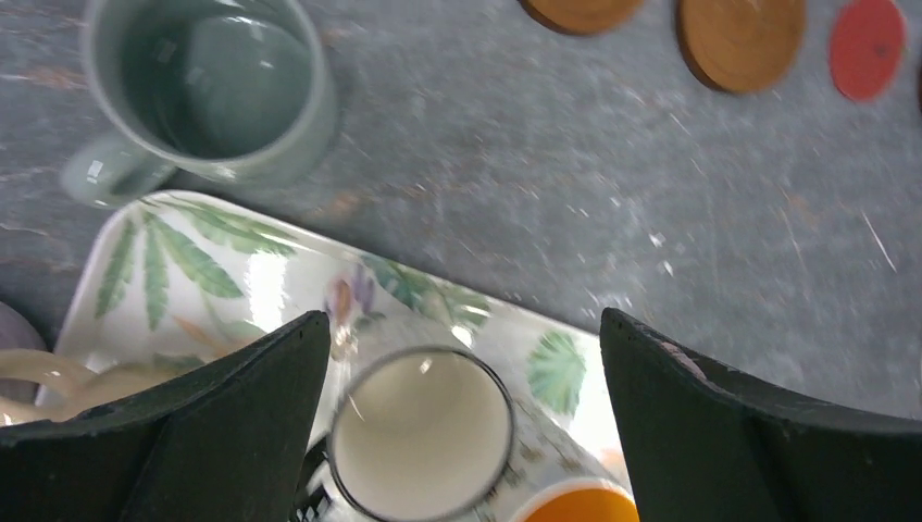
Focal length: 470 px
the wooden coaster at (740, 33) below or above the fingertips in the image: Above.
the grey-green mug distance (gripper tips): 22.9cm.
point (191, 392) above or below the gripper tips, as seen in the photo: Below.
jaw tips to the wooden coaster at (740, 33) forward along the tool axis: 27.2cm.
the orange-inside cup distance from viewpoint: 22.0cm.
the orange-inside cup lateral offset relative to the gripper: Right by 5.6cm.
